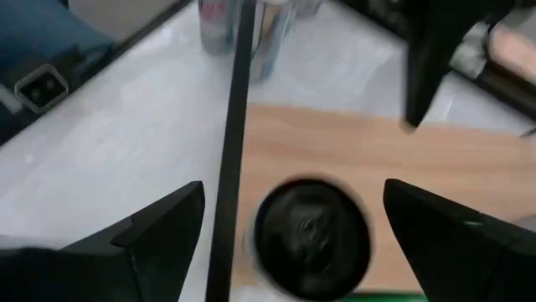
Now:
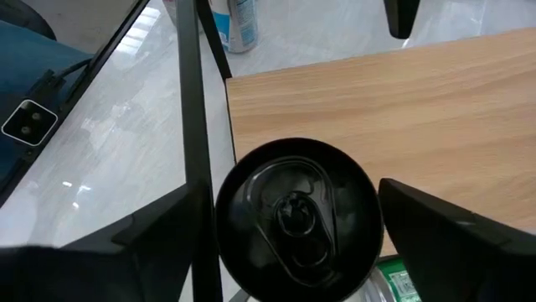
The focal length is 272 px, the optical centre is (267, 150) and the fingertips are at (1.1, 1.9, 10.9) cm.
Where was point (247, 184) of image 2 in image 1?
[282, 200]
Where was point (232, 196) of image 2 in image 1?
[270, 205]
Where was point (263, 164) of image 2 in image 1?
[295, 189]
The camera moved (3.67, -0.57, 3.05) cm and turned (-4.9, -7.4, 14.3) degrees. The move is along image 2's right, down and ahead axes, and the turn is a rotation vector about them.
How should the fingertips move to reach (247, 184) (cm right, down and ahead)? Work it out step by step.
Same point in image 1: (282, 200)
Lens distortion: small
With the camera's turn undone = (282, 200) rotated by (4.9, 7.4, -14.3) degrees = (326, 168)
Disparity in x = 326 - 247 = 79 px
Pixels from centre = 326 - 267 = 59 px
Depth = (focal length * move right - pixels from centre * move ahead) / disparity = (272 * 3.67 - 59 * 3.05) / 79 = (998.24 - 179.95) / 79 = 818.29 / 79 = 10.4 cm
Right of the camera = (x - centre x) * depth / focal length = (247 - 267) * 10.4 / 272 = -0.8 cm
Down from the camera = (y - centre y) * depth / focal length = (184 - 150) * 10.4 / 272 = 1.3 cm
Offset = (right, down, depth) - fingertips = (-0.8, 1.3, 10.4) - (1.1, 1.9, 10.9) = (-1.9, -0.6, -0.5) cm
Would the fingertips close on that exact spot? yes
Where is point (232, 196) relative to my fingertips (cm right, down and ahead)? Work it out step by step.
Same point in image 1: (270, 205)
Lens distortion: small
With the camera's turn undone = (270, 205) rotated by (4.9, 7.4, -14.3) degrees = (315, 175)
Disparity in x = 315 - 232 = 83 px
Pixels from centre = 315 - 267 = 48 px
Depth = (focal length * move right - pixels from centre * move ahead) / disparity = (272 * 3.67 - 48 * 3.05) / 83 = (998.24 - 146.4) / 83 = 851.84 / 83 = 10.3 cm
Right of the camera = (x - centre x) * depth / focal length = (232 - 267) * 10.3 / 272 = -1.3 cm
Down from the camera = (y - centre y) * depth / focal length = (196 - 150) * 10.3 / 272 = 1.7 cm
Offset = (right, down, depth) - fingertips = (-1.3, 1.7, 10.3) - (1.1, 1.9, 10.9) = (-2.4, -0.2, -0.6) cm
Would the fingertips close on that exact spot? maybe
